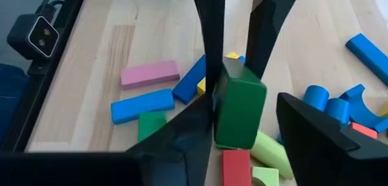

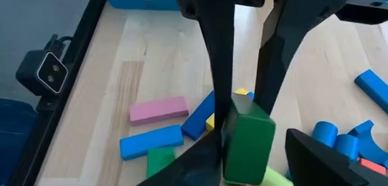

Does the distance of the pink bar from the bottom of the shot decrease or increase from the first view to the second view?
Decrease.
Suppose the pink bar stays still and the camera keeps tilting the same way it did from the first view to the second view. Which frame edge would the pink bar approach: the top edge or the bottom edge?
The bottom edge.
